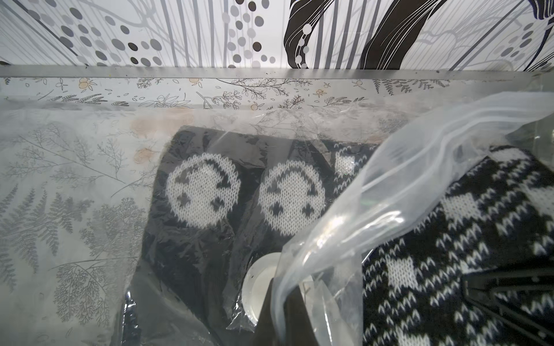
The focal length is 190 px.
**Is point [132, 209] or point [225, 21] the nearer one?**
point [132, 209]

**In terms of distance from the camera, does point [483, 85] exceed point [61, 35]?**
Yes

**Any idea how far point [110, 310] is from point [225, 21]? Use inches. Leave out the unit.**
12.5

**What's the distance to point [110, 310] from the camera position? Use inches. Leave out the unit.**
6.8

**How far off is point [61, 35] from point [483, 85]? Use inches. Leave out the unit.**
23.8

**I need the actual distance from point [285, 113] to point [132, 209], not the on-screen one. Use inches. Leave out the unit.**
8.0

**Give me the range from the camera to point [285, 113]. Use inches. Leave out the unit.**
10.2

